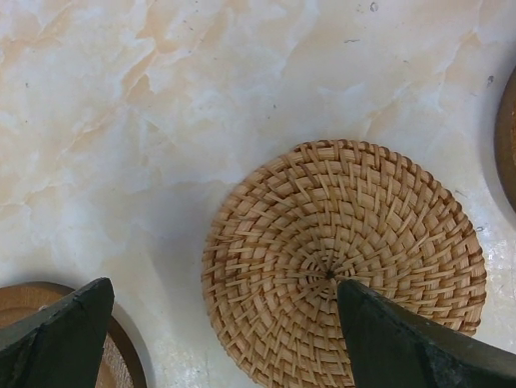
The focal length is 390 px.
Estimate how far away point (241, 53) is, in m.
0.161
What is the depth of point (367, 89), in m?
0.150
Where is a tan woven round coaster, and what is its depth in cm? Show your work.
Pixel: (335, 210)
Endpoints: (223, 345), (450, 194)
Apparent size = √((450 − 223)² + (345 − 194)²) = 273 px
True size ≈ 10.6 cm
Distance from the camera = focal length × true size ÷ apparent size = 390 × 10.6 ÷ 273 = 15.1 cm
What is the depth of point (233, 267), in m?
0.161
